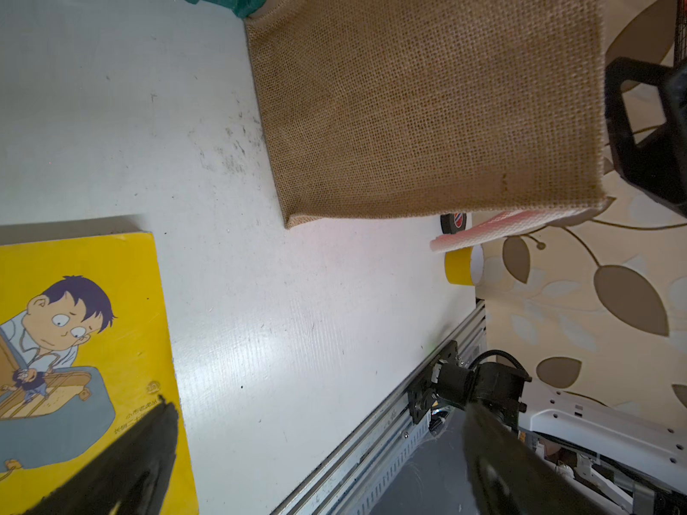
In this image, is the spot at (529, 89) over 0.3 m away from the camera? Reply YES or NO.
NO.

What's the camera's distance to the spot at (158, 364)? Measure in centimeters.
Around 20.0 cm.

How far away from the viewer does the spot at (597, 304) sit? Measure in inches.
Around 26.0 in.

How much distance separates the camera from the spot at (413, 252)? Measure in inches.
Around 20.2 in.

